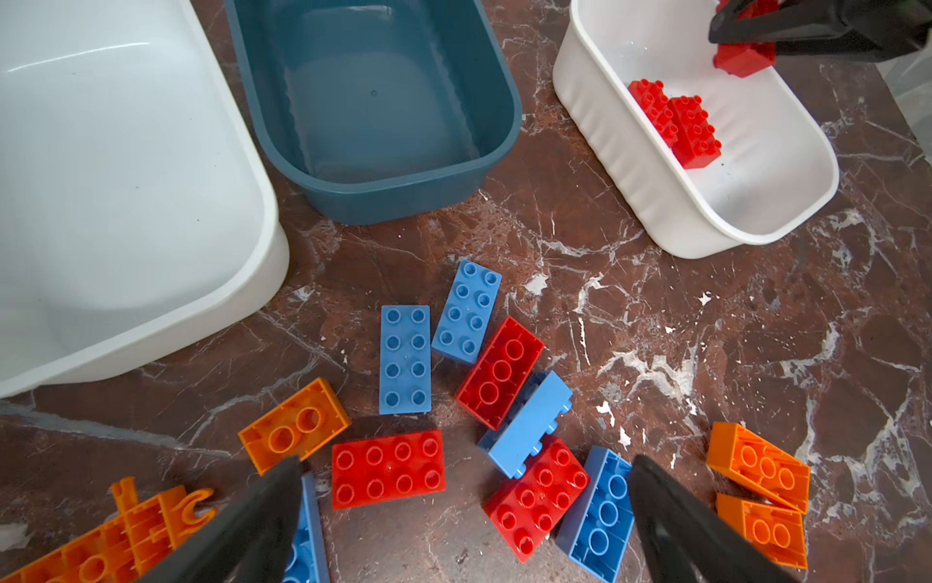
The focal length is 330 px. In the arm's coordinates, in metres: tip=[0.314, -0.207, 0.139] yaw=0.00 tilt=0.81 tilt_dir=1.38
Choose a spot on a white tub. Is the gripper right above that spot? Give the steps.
White tub: at (143, 246)
Going straight down, the gripper lands at: (425, 444)
Offset right in the image ~ -0.184 m
Offset up in the image ~ 0.113 m
Image right, in the arm's axes = (cos(yaw), sin(yaw)) = (cos(0.00), sin(0.00)) = (1.000, 0.000)
Image up, in the arm's axes = (-sin(yaw), cos(yaw)) = (0.000, 1.000)
Move = offset right * image right + offset up * image up = -0.184 * (1.000, 0.000) + 0.113 * (0.000, 1.000) = (-0.184, 0.113) m
New position = tip + move = (0.314, -0.207) + (-0.184, 0.113) = (0.130, -0.094) m
Length of the move = sqrt((-0.184)**2 + 0.113**2) = 0.216 m
Lined up (within 0.02 m)? 0.216 >= 0.02, so no
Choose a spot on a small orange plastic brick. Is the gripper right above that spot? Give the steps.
Small orange plastic brick: at (306, 421)
Going straight down, the gripper lands at: (425, 444)
Offset right in the image ~ -0.069 m
Offset up in the image ~ 0.012 m
Image right, in the arm's axes = (cos(yaw), sin(yaw)) = (cos(0.00), sin(0.00)) = (1.000, 0.000)
Image up, in the arm's axes = (-sin(yaw), cos(yaw)) = (0.000, 1.000)
Move = offset right * image right + offset up * image up = -0.069 * (1.000, 0.000) + 0.012 * (0.000, 1.000) = (-0.069, 0.012) m
New position = tip + move = (0.314, -0.207) + (-0.069, 0.012) = (0.245, -0.195) m
Length of the move = sqrt((-0.069)**2 + 0.012**2) = 0.070 m
Lined up (within 0.02 m)? 0.070 >= 0.02, so no
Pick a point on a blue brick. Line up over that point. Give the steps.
Blue brick: at (457, 336)
Going straight down, the gripper lands at: (425, 444)
Offset right in the image ~ 0.020 m
Offset up in the image ~ 0.061 m
Image right, in the arm's axes = (cos(yaw), sin(yaw)) = (cos(0.00), sin(0.00)) = (1.000, 0.000)
Image up, in the arm's axes = (-sin(yaw), cos(yaw)) = (0.000, 1.000)
Move = offset right * image right + offset up * image up = 0.020 * (1.000, 0.000) + 0.061 * (0.000, 1.000) = (0.020, 0.061) m
New position = tip + move = (0.314, -0.207) + (0.020, 0.061) = (0.334, -0.146) m
Length of the move = sqrt(0.020**2 + 0.061**2) = 0.064 m
Lined up before moving (within 0.02 m)? 0.064 >= 0.02, so no
